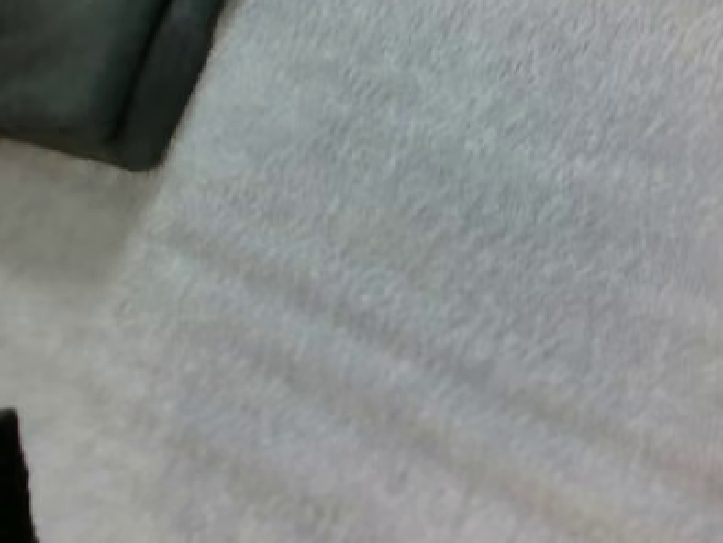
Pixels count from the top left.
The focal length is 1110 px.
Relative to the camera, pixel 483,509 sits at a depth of 390 millimeters.
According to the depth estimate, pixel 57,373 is 518 millimeters from the camera.
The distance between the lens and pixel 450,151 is 450 millimeters.
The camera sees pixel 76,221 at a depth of 550 millimeters.
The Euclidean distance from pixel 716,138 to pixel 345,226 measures 150 millimeters.
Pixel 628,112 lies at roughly 415 millimeters from the camera.
